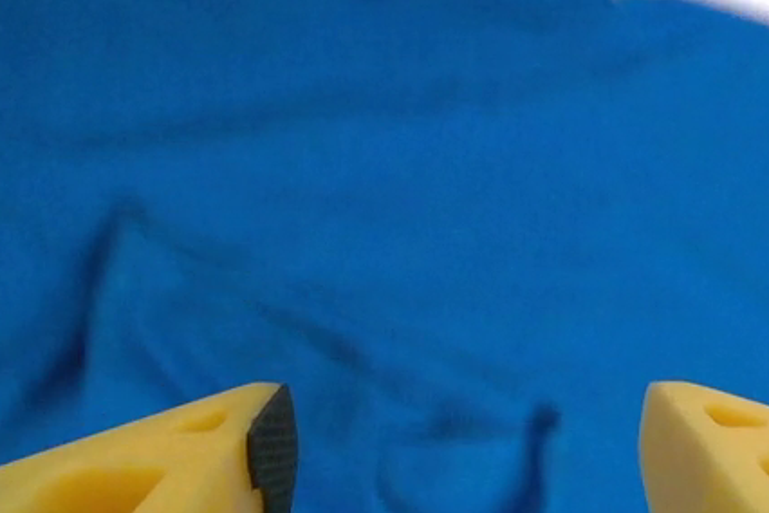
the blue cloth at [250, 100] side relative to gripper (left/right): left
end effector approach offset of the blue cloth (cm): 13.5
